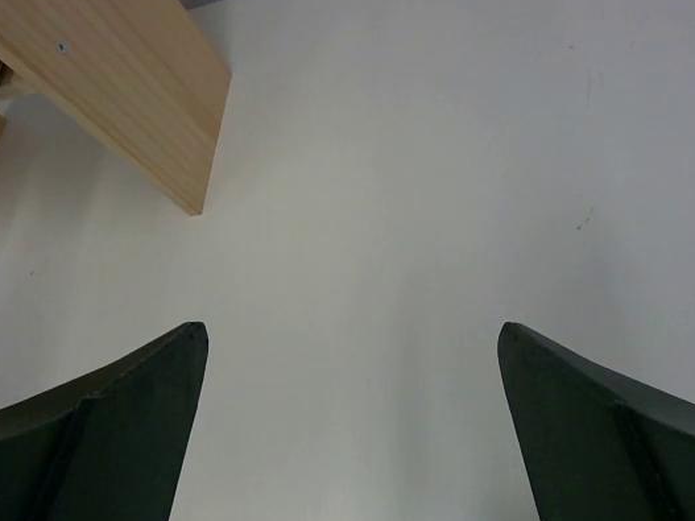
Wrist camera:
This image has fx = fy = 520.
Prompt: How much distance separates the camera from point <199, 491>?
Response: It's 44.0 centimeters away.

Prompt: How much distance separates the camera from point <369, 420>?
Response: It's 41.7 centimeters away.

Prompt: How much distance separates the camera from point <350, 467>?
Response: It's 40.7 centimeters away.

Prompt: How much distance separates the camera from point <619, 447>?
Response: It's 8.2 centimeters away.

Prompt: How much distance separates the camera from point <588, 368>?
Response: It's 10.6 centimeters away.

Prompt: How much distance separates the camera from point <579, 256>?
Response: It's 41.6 centimeters away.

